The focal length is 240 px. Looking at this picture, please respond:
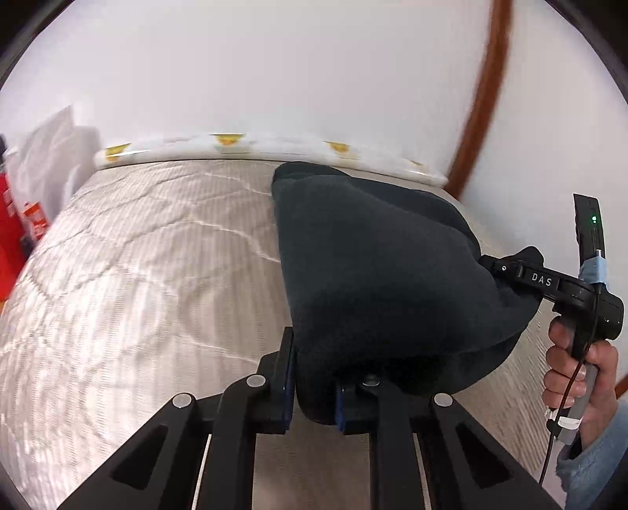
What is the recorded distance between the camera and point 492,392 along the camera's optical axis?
6.60 inches

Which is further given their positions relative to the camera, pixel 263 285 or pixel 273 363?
pixel 263 285

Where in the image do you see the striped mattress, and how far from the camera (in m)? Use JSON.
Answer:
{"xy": [149, 283], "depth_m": 0.189}

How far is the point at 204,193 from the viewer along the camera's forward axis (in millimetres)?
318

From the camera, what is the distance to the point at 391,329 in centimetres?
8.7

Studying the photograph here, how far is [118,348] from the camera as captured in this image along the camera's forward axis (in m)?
0.138

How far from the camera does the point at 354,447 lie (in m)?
0.126

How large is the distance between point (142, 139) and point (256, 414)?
1.810 ft

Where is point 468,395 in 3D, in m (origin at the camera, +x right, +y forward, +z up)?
(0.146, 0.164, -0.114)

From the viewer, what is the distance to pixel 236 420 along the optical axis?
55 mm

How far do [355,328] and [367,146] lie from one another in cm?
55.7

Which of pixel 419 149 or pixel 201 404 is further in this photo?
pixel 419 149

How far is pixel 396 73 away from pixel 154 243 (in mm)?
584

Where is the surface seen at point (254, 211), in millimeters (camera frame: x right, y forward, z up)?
(-72, 302, 78)

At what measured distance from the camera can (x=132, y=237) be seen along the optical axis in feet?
0.736

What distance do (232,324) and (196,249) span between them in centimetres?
10.1

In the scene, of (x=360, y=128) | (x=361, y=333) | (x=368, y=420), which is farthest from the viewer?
(x=360, y=128)

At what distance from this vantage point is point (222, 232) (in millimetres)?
260
